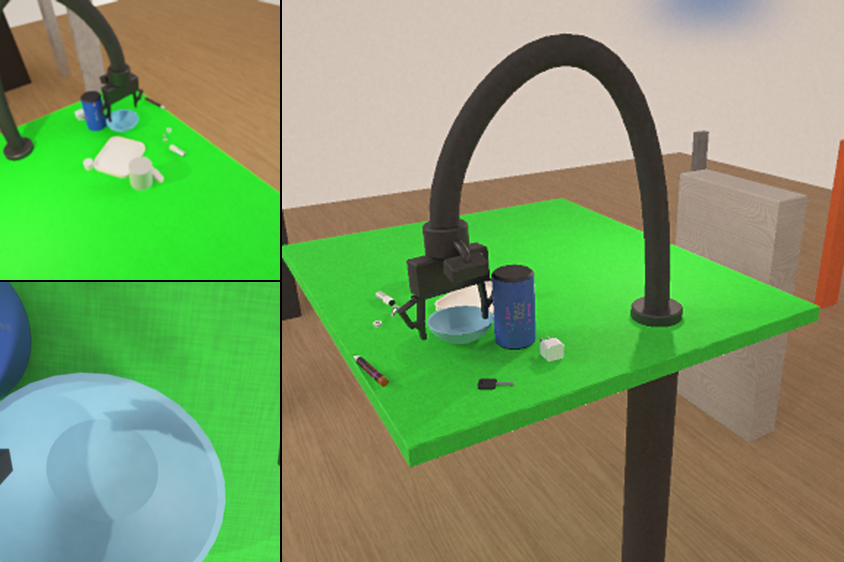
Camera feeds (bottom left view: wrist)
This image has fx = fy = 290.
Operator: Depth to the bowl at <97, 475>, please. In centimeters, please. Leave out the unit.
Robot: 14.7
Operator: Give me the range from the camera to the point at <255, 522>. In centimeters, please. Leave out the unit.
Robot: 15.8
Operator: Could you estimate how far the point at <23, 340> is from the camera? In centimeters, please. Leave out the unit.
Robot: 11.9
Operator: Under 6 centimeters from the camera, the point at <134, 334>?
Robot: no
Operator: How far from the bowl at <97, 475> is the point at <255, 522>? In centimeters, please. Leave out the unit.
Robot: 8.8
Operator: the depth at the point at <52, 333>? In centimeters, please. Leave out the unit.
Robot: 13.1
